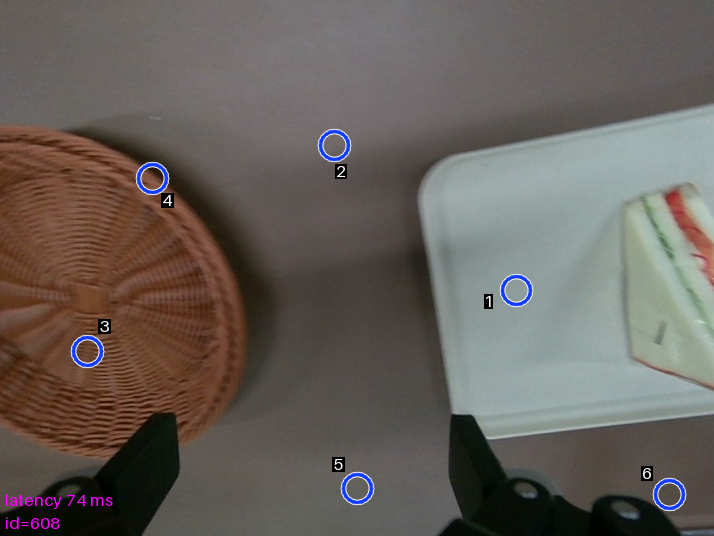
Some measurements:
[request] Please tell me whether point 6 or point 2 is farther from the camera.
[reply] point 6
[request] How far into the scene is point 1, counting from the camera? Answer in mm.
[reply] 389 mm
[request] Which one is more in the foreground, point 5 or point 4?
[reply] point 4
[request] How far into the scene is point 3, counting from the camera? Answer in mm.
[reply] 424 mm
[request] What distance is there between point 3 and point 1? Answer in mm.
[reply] 390 mm
